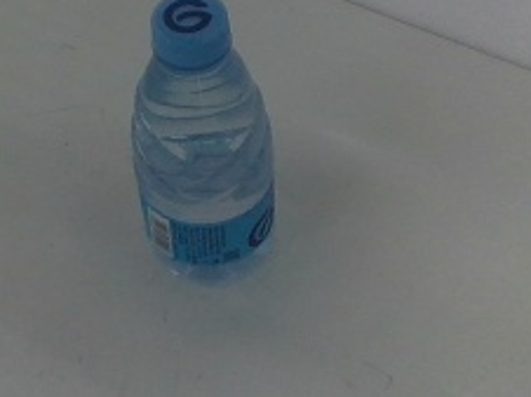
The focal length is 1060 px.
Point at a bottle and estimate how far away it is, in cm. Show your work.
Location: (200, 125)
Edge pixels: (135, 139), (268, 133)
Size in pixels = √((268 − 135)² + (139 − 133)²) = 133 px
Physical size ≈ 5.8 cm
Depth = focal length × physical size ÷ size in pixels = 1060 × 5.8 ÷ 133 = 46.2 cm
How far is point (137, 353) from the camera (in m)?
0.50
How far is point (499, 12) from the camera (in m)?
0.58
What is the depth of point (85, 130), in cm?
59.1
